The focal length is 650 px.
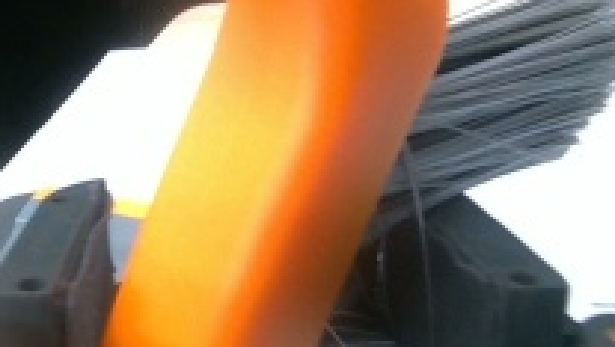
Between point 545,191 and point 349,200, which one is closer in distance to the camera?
point 349,200

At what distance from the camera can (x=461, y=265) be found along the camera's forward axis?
0.263 ft

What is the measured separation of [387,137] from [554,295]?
0.97 inches

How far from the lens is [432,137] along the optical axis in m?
0.089

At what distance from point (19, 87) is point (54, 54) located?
10.0 centimetres

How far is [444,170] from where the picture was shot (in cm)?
9.0

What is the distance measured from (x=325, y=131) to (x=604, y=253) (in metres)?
0.222

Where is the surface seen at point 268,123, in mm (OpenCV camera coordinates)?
(-5, -6, 73)

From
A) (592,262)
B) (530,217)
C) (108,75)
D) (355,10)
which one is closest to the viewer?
(355,10)

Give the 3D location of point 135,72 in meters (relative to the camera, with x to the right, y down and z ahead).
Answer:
(-0.138, -0.081, 0.502)

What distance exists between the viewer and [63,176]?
0.428 m

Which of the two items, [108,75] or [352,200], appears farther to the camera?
[108,75]

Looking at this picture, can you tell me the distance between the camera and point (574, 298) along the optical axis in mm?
252

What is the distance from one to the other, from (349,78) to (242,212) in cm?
1.8

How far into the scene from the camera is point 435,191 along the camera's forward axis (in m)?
0.090

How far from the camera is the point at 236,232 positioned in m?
0.071

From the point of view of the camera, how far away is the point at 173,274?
7.4cm
